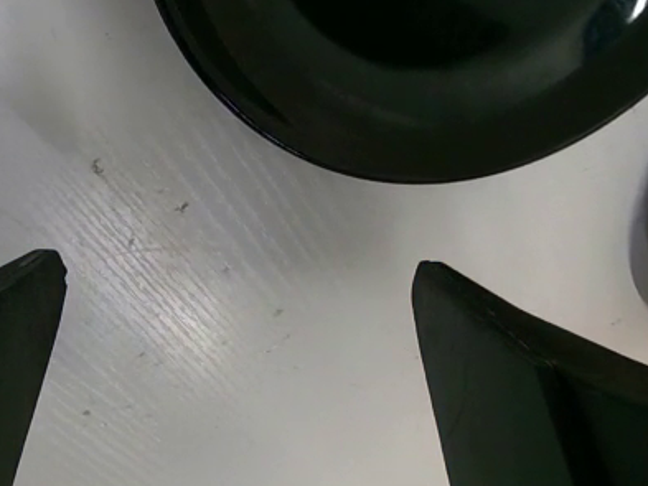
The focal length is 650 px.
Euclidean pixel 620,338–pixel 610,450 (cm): 20.6
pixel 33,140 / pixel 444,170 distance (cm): 10.6
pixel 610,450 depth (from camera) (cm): 7.0
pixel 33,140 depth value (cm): 15.5
